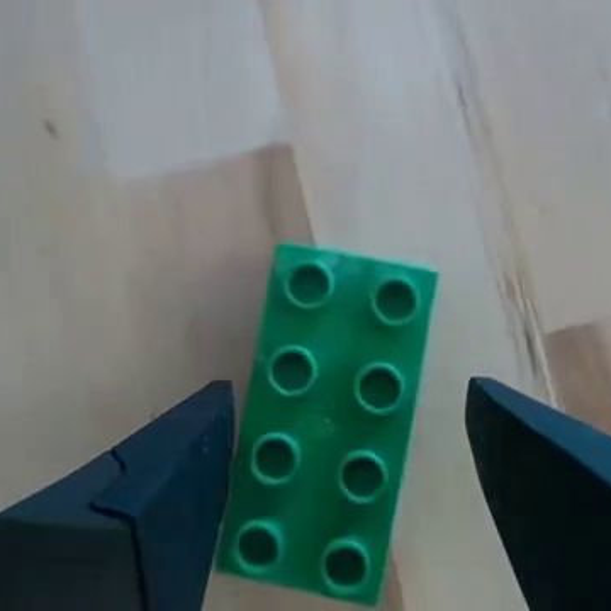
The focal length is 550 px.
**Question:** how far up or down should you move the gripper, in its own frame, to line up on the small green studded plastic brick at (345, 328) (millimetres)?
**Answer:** 16 millimeters up

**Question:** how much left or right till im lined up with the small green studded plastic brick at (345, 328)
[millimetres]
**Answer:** 3 millimeters left

